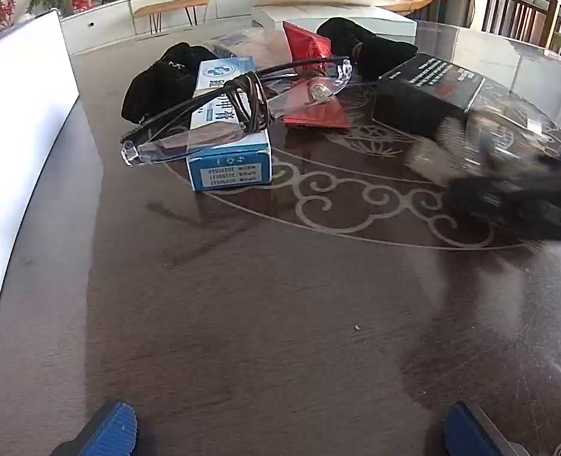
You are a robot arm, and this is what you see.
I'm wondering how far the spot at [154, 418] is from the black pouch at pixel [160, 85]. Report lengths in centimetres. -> 21.5 cm
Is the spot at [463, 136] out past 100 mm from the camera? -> yes
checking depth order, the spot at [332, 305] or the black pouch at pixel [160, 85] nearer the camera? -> the spot at [332, 305]
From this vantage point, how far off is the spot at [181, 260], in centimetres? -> 16.0 cm
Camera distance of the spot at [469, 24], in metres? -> 2.054 m
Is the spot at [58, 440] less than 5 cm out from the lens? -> no
